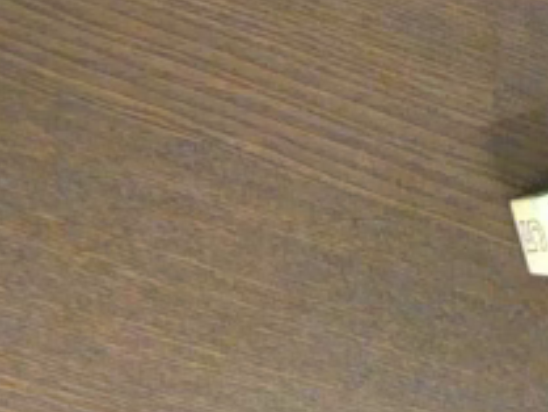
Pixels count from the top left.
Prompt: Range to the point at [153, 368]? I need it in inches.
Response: 12.9 in

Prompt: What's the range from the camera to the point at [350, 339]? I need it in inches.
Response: 13.3 in

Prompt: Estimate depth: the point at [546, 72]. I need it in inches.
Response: 14.1 in

